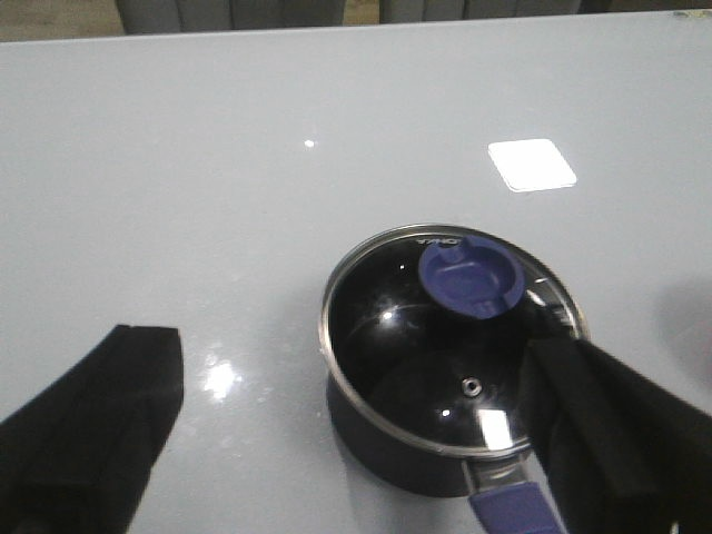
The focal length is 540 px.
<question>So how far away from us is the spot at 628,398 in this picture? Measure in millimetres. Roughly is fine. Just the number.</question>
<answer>85</answer>
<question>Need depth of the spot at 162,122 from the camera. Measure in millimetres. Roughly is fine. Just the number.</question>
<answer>620</answer>
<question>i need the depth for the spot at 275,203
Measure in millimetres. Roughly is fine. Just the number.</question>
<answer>543</answer>
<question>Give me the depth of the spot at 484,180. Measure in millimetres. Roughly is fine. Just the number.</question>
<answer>583</answer>
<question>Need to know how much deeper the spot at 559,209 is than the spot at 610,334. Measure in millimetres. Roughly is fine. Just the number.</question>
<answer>102</answer>
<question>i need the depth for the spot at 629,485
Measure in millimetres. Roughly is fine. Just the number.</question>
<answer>74</answer>
